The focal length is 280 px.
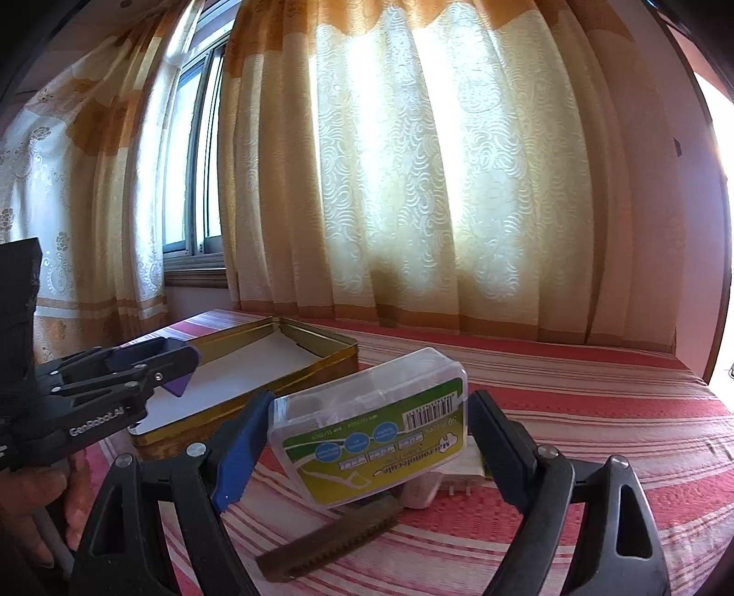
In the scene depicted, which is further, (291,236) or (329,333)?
(291,236)

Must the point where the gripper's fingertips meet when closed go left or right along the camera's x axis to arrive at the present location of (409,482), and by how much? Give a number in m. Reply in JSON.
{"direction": "right", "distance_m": 0.025}

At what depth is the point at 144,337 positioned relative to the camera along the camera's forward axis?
0.492m

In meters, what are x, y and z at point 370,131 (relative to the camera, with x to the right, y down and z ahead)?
(0.000, -0.362, 0.466)

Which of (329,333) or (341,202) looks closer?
(329,333)

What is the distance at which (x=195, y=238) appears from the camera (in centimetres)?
87.5

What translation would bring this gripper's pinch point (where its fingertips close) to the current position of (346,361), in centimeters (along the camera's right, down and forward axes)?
(-2.9, 1.8, 20.5)

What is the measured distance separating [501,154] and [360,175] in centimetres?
26.8

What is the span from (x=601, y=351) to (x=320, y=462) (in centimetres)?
53.1

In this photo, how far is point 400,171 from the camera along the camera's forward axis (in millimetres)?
456

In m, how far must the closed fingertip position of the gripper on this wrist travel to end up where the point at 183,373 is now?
0.128

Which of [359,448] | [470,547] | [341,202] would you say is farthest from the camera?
[341,202]

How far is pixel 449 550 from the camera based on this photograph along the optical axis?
0.130m

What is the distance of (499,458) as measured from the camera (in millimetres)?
77

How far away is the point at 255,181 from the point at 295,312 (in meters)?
0.321

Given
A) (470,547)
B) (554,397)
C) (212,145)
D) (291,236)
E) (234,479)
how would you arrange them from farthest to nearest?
1. (212,145)
2. (291,236)
3. (554,397)
4. (470,547)
5. (234,479)

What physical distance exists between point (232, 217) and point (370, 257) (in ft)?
1.272

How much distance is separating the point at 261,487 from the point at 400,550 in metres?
0.118

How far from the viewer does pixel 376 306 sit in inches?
22.42

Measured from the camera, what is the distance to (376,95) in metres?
0.426

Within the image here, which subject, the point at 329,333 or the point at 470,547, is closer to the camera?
the point at 470,547

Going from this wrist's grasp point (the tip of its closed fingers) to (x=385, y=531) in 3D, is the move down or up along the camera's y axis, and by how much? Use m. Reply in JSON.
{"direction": "down", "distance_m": 0.108}

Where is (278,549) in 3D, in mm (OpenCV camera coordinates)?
(-52, 134, 114)

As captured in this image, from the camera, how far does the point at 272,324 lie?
1.511 feet

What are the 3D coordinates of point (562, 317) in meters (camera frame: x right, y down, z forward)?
(0.352, 0.002, 0.430)

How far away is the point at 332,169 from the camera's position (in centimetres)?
47.2

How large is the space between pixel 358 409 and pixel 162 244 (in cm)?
122.7
